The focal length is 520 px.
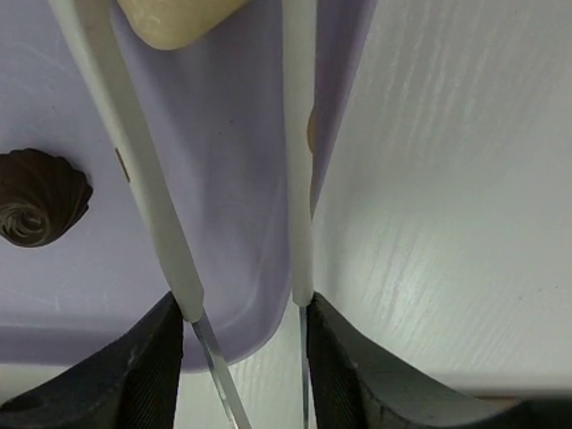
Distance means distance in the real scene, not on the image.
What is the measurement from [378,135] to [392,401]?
0.097 meters

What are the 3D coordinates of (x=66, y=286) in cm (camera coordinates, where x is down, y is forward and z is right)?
(2.5, 17.4, -7.6)

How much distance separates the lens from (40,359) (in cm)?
18.6

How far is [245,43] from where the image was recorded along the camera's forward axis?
130mm

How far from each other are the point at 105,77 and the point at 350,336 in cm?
8.0

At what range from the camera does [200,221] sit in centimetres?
16.4

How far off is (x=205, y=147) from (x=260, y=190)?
22 millimetres

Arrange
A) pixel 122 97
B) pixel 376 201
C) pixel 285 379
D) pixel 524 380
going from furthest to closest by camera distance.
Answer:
1. pixel 524 380
2. pixel 285 379
3. pixel 376 201
4. pixel 122 97

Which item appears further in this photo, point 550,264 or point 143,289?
point 550,264

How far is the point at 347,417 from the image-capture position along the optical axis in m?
0.079

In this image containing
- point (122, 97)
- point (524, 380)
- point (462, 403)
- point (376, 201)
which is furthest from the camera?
point (524, 380)

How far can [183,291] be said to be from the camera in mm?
144

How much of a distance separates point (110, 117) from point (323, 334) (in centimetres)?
7.1

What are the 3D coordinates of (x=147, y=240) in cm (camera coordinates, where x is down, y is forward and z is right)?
(0.8, 16.6, -4.5)

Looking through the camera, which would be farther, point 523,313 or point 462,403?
point 523,313

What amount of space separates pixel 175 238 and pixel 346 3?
0.245 feet

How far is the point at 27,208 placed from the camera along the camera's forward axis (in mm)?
133

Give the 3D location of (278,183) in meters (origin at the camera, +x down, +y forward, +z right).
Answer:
(-0.009, 0.158, -0.002)

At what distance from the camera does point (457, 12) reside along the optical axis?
0.135 metres

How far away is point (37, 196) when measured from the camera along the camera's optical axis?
134 mm

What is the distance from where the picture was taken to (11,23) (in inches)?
4.66

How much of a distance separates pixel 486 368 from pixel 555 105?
0.444 feet

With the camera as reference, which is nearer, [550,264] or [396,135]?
[396,135]
